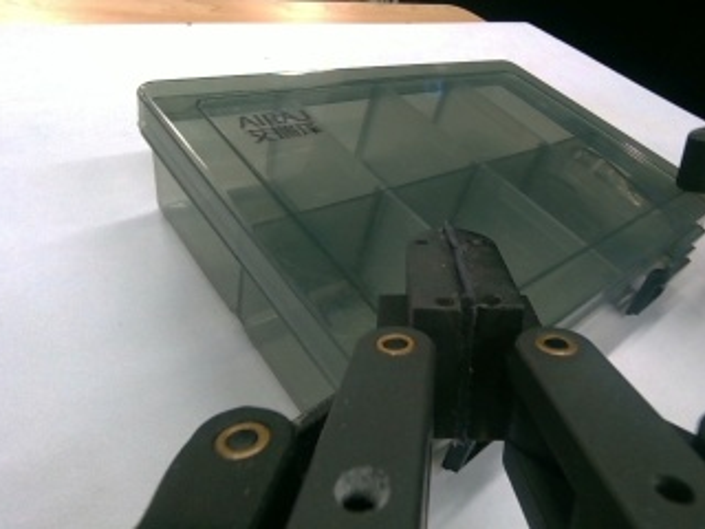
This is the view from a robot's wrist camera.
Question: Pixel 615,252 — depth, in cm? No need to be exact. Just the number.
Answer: 15

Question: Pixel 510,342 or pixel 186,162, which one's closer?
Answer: pixel 510,342

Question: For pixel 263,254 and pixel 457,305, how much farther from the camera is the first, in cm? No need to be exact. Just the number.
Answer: 4

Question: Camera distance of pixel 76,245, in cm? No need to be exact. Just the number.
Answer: 17

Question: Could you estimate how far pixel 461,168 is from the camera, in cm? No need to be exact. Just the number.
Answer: 18

